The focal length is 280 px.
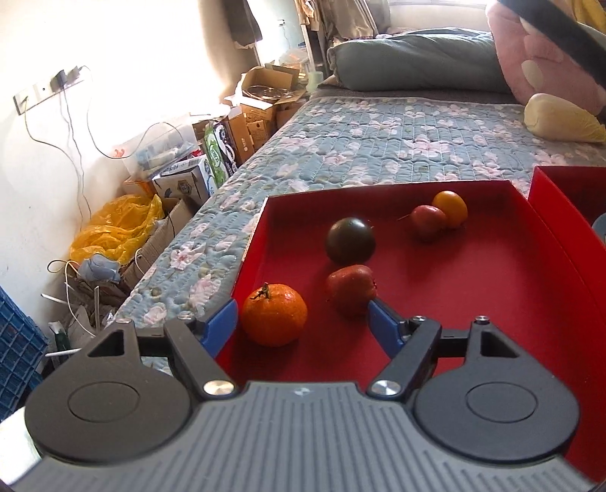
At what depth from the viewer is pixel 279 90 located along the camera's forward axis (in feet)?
6.060

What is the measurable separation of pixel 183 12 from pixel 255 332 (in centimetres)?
189.8

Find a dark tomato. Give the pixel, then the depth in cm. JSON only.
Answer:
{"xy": [350, 240], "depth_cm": 20.2}

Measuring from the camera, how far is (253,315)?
16.4 cm

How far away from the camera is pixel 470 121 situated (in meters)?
0.417

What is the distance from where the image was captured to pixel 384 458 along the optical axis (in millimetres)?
38

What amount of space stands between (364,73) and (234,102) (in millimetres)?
1220

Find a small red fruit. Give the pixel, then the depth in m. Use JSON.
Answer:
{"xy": [428, 221], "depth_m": 0.212}

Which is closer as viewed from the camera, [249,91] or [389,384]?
[389,384]

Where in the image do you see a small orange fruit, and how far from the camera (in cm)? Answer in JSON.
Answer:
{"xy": [451, 208], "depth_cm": 21.8}

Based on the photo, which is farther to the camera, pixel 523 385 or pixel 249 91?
pixel 249 91

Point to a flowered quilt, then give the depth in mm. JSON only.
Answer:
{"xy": [379, 144], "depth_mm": 386}

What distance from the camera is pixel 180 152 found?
106.4 centimetres

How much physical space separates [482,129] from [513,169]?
142mm

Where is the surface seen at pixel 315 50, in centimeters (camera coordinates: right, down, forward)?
(8.6, -139.7, 177.4)

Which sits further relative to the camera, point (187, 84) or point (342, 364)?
point (187, 84)

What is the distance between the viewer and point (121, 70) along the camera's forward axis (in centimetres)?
93.6

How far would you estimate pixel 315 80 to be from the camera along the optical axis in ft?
5.880

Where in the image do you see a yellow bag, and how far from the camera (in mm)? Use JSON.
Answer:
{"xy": [117, 223], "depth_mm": 899}

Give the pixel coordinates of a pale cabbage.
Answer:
(561, 121)

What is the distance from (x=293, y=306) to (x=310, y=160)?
0.259m

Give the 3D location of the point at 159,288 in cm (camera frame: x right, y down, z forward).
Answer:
(-13.6, 4.8, 24.1)

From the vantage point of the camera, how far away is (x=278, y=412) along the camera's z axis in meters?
0.051
